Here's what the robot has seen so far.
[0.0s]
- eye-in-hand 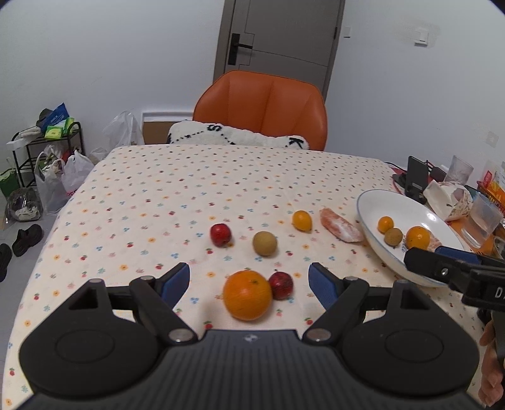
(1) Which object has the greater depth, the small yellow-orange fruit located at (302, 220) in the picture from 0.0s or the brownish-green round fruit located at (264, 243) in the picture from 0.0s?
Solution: The small yellow-orange fruit
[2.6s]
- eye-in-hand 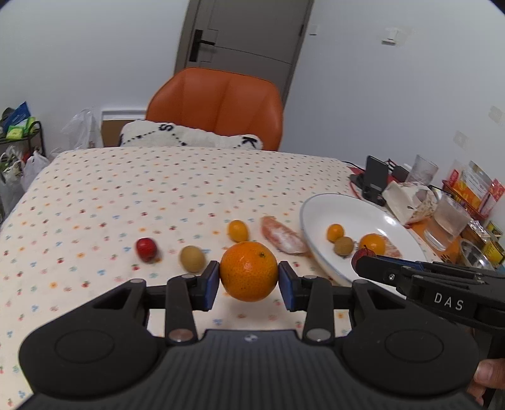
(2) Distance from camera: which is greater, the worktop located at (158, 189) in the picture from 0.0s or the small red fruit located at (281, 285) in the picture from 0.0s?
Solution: The worktop
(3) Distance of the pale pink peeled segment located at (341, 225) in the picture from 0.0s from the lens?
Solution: 289 millimeters
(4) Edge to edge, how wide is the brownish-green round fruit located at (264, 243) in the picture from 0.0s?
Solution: 27 millimeters
